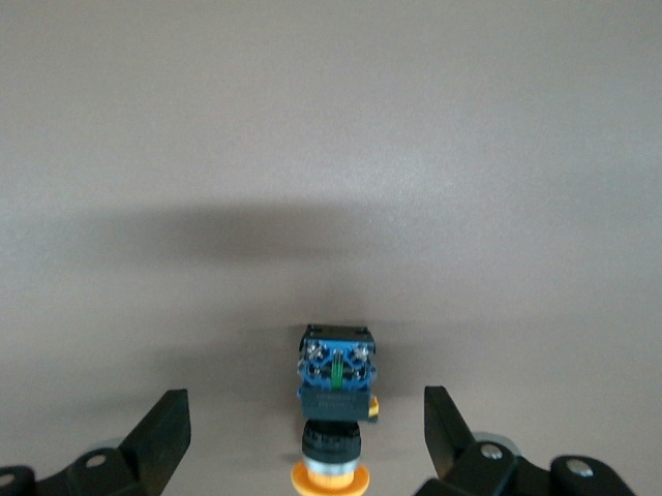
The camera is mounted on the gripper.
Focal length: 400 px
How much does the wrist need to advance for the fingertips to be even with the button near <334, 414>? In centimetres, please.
Approx. 1.7 cm
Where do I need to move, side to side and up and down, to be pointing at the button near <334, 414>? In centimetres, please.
1.2 cm right; 1.8 cm down
